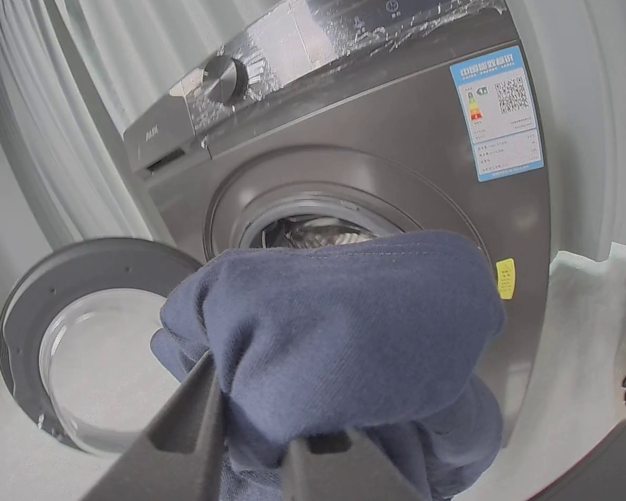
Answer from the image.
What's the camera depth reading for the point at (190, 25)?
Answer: 725 millimeters
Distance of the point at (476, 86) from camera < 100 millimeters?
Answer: nope
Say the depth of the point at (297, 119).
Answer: 283 millimeters
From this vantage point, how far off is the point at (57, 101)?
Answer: 1023 millimeters
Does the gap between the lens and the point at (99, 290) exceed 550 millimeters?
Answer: nope
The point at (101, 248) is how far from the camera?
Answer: 351 millimeters
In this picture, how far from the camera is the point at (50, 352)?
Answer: 311 millimeters
